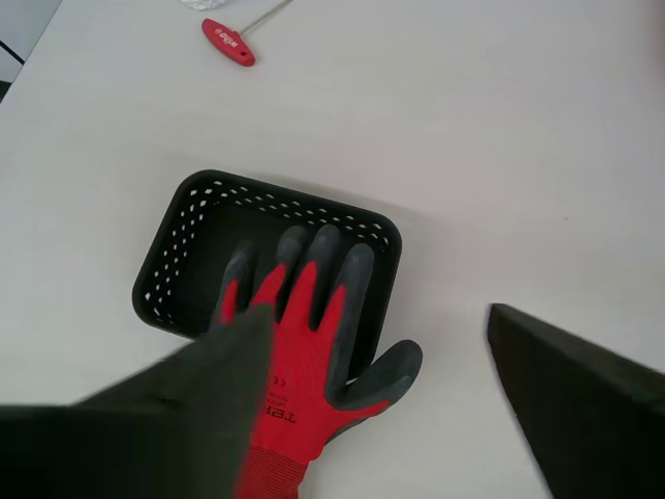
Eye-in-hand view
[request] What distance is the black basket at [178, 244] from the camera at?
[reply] about 338 mm
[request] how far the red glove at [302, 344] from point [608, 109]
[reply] about 414 mm
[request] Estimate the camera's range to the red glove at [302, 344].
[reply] about 270 mm
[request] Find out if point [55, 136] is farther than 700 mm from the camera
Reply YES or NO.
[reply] NO
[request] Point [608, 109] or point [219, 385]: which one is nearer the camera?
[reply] point [219, 385]
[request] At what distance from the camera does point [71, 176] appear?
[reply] about 382 mm
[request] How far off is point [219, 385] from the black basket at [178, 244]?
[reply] about 290 mm
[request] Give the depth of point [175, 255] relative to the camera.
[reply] about 338 mm
